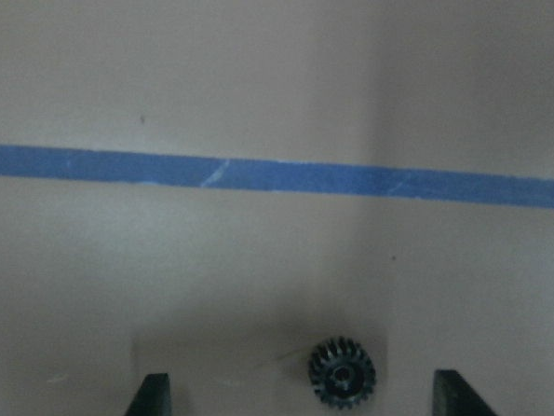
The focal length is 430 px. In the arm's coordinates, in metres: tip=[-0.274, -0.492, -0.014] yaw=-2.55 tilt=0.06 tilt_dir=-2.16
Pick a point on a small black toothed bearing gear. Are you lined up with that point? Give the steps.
Small black toothed bearing gear: pixel (342, 374)
Spot straight below the gripper: (298, 380)
Error right in the image ≈ 0.014 m
Error up in the image ≈ 0.008 m
Image right, in the arm's axes = (cos(yaw), sin(yaw)) = (cos(-2.55), sin(-2.55)) = (-0.830, -0.558)
Image up, in the arm's axes = (-sin(yaw), cos(yaw)) = (0.558, -0.830)
Move = error right × image right + error up × image up = 0.014 × (-0.830, -0.558) + 0.008 × (0.558, -0.830) = (-0.007, -0.014) m
New position = tip + move = (-0.274, -0.492) + (-0.007, -0.014) = (-0.281, -0.506) m
Length of the move = √((-0.007)² + (-0.014)²) = 0.016 m
Lined up (within 0.02 m)? 0.016 < 0.02, so yes
